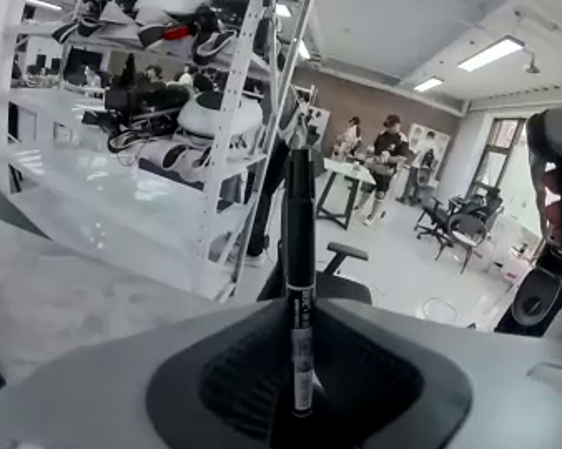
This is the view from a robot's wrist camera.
Of the black marker at pixel x=296, y=256 and pixel x=368, y=22, the shallower in depth is the black marker at pixel x=296, y=256.
Of pixel x=497, y=125 and pixel x=220, y=283, the shallower in depth is pixel x=220, y=283.
Of pixel x=468, y=97 and pixel x=394, y=241, the shallower in depth is pixel x=394, y=241.
Of pixel x=424, y=162 and pixel x=75, y=183, the shallower in depth is pixel x=75, y=183.
The segment joining the black marker at pixel x=296, y=256 and pixel x=220, y=283 has a length of 1.63 meters.
The straight-line distance between pixel x=394, y=241 and pixel x=75, y=183 is 3.64 meters.
